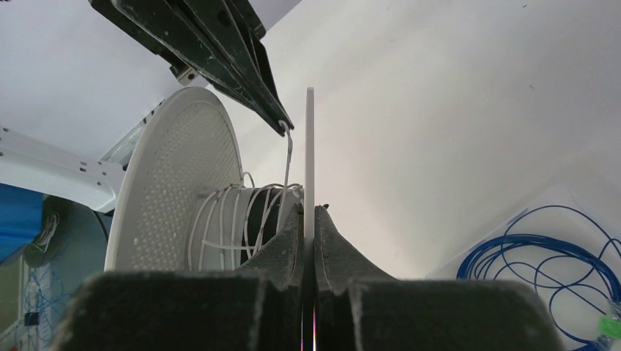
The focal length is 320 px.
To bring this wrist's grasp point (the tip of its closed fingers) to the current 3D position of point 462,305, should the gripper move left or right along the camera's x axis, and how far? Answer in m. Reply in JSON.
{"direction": "right", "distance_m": 0.017}

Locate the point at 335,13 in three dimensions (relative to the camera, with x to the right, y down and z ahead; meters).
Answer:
(0.043, -0.308, 0.597)

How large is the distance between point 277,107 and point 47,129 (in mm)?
738

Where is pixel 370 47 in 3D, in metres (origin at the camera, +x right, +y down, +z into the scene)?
(0.097, -0.217, 0.535)

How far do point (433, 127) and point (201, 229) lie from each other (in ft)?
1.22

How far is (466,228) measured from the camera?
1.256 feet

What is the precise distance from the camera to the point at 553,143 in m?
0.37

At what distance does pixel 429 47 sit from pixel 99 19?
1.925ft

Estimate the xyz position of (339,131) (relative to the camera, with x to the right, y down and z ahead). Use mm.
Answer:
(42, -70, 510)

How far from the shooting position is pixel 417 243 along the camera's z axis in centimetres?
40.4

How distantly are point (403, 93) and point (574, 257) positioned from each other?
29.4 cm

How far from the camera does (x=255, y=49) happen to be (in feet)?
0.75

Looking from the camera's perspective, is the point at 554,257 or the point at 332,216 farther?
the point at 332,216

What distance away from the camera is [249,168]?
57.3 centimetres

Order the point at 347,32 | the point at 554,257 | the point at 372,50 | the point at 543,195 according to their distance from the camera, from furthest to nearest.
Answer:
the point at 347,32 → the point at 372,50 → the point at 543,195 → the point at 554,257

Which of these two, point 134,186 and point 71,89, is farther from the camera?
point 71,89

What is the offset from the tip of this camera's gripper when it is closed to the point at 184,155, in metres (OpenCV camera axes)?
(-0.061, -0.027, 0.003)

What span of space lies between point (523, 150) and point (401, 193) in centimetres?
15.4

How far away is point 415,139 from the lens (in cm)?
44.9

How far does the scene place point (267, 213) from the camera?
16.3 cm

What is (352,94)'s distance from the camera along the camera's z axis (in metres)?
0.52

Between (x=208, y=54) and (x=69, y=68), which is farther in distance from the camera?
(x=69, y=68)

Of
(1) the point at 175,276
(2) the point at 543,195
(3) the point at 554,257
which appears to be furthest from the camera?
(2) the point at 543,195

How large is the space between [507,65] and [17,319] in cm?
112.1

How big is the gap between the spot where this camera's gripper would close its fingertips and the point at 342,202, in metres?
0.32

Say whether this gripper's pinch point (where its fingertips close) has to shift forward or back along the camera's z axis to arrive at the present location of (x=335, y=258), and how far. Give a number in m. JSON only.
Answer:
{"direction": "back", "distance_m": 0.064}

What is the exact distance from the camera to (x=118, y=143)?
794mm
